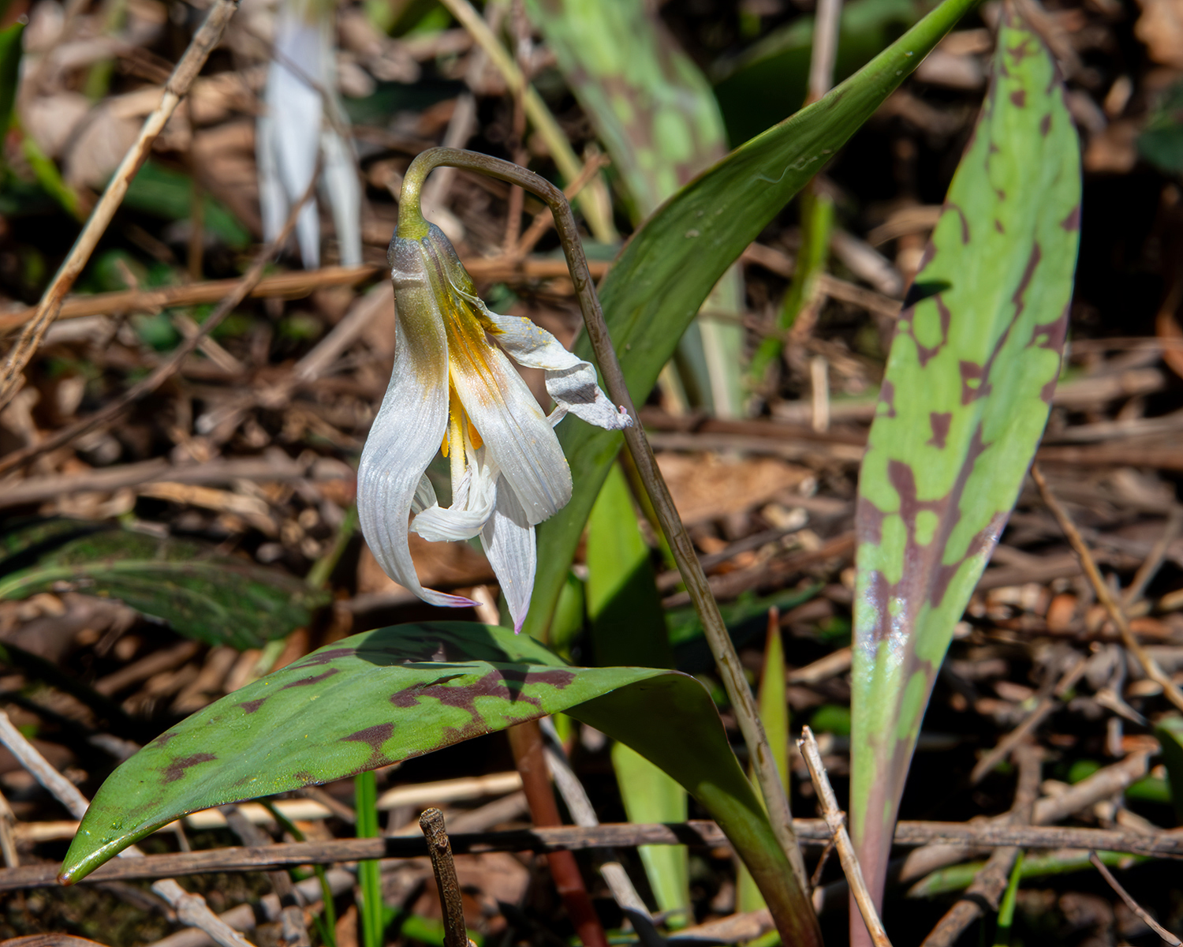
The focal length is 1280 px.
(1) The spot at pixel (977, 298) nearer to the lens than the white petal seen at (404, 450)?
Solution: no
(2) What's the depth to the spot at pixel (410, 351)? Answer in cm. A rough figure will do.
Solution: about 11 centimetres
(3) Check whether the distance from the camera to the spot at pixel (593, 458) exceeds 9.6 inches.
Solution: no
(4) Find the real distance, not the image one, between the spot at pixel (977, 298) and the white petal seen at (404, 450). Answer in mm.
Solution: about 74 millimetres
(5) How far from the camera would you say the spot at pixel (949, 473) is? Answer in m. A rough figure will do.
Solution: about 0.14 metres
